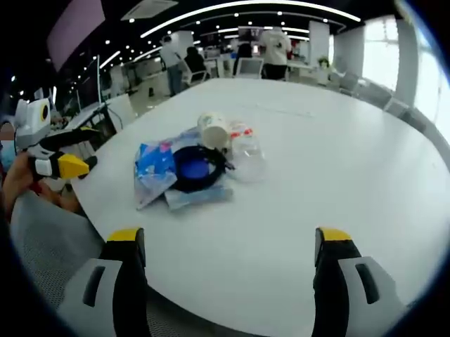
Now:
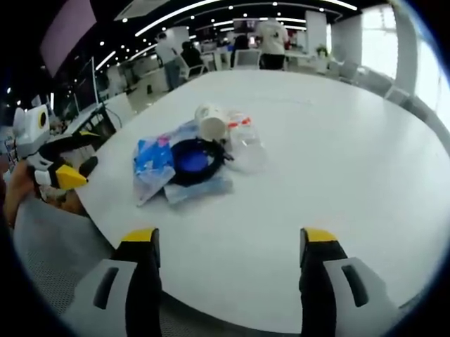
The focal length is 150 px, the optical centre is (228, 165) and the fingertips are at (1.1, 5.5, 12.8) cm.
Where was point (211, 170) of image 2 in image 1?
[212, 178]
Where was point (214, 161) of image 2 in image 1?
[216, 170]
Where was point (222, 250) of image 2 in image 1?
[221, 256]
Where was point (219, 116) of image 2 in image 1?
[221, 125]
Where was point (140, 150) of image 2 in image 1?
[141, 154]
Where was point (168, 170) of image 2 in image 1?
[170, 176]
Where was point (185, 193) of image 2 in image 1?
[186, 199]
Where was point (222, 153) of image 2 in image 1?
[224, 162]
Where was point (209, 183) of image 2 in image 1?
[209, 191]
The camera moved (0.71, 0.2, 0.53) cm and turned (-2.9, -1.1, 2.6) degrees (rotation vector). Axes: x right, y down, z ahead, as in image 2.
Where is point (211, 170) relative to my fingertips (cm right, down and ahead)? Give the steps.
Same point in image 1: (212, 178)
Lens distortion: small
Without the rotation = (212, 178) rotated by (2.9, 1.1, -2.6) degrees = (215, 171)
Disparity in x = 215 - 211 = 4 px, too small to triangulate
Depth by eye ~ 24.0 cm
Right of the camera = (x - centre x) * depth / focal length = (211 - 228) * 24.0 / 150 = -2.7 cm
Down from the camera = (y - centre y) * depth / focal length = (170 - 165) * 24.0 / 150 = 0.8 cm
From the fingertips = (right, down, depth) - fingertips = (-2.7, 0.8, 24.0) - (1.1, 5.5, 12.8) = (-3.8, -4.7, 11.2) cm
Would the fingertips close on that exact spot? no
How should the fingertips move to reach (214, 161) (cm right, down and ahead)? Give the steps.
Same point in image 1: (216, 170)
Lens distortion: small
Without the rotation = (216, 170) rotated by (2.9, 1.1, -2.6) degrees = (219, 163)
Disparity in x = 219 - 214 = 5 px, too small to triangulate
Depth by eye ~ 25.6 cm
Right of the camera = (x - centre x) * depth / focal length = (214 - 228) * 25.6 / 150 = -2.4 cm
Down from the camera = (y - centre y) * depth / focal length = (161 - 165) * 25.6 / 150 = -0.7 cm
From the fingertips = (right, down, depth) - fingertips = (-2.4, -0.7, 25.6) - (1.1, 5.5, 12.8) = (-3.5, -6.2, 12.8) cm
Would the fingertips close on that exact spot? no
